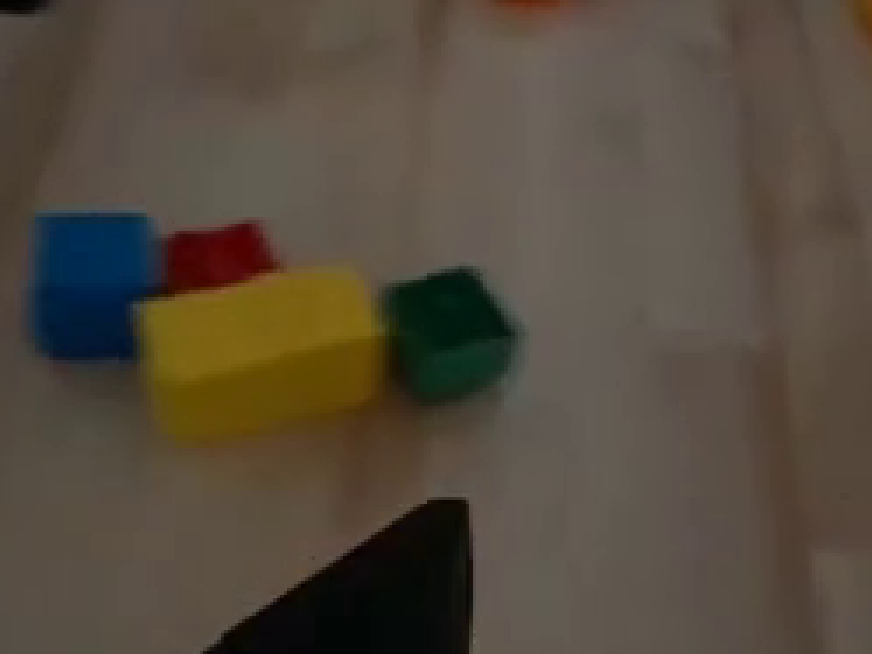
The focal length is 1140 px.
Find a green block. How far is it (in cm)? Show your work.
Position in the image: (446, 333)
Edges: (391, 350), (513, 319)
Apparent span = √((513 − 391)² + (350 − 319)²) = 126 px
Physical span ≈ 3.8 cm
Depth = focal length × physical span ÷ apparent span = 1140 × 3.8 ÷ 126 = 34.4 cm
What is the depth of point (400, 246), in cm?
38.7
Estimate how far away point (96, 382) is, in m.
0.320
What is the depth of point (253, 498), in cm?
30.8
